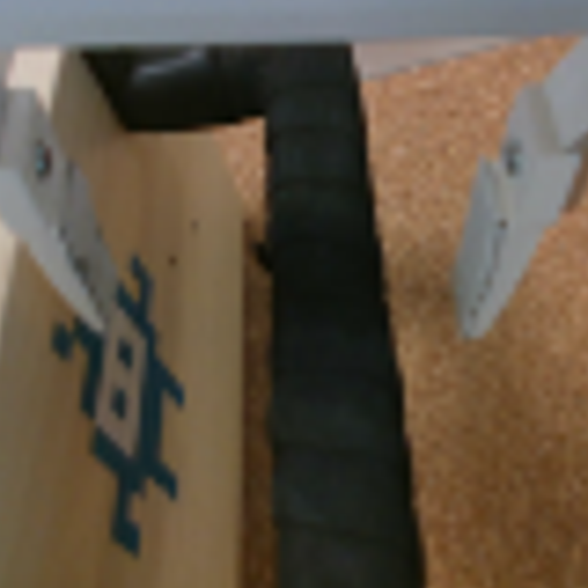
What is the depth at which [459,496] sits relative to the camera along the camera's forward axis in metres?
0.303

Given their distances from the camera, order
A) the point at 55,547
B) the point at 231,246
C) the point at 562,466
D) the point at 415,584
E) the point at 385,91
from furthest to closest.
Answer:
the point at 385,91, the point at 231,246, the point at 562,466, the point at 55,547, the point at 415,584

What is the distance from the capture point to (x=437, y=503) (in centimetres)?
30.4

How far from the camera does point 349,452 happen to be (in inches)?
6.11

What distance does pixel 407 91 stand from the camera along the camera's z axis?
1.451 ft

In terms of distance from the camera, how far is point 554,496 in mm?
295

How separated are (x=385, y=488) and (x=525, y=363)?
0.636 feet

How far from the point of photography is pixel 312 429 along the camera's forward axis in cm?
15.9

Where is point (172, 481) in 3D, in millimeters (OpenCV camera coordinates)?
(-39, 60, 248)

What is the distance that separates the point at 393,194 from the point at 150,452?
21.6 cm

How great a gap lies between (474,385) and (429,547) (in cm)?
7.1

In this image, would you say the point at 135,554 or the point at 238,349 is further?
the point at 238,349

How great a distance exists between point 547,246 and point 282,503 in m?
0.246

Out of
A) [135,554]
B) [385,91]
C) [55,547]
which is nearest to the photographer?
[55,547]

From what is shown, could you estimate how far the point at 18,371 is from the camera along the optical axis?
173 millimetres

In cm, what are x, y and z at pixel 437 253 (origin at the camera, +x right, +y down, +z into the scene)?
(6.9, -2.0, 37.2)

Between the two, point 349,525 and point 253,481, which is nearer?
point 349,525

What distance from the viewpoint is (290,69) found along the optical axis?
0.225 metres

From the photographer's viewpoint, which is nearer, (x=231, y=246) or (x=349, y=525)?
(x=349, y=525)

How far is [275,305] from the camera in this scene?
0.182 meters

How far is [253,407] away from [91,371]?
0.144 m

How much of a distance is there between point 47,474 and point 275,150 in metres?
0.100

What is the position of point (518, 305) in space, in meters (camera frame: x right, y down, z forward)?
(0.100, 0.005, 0.345)
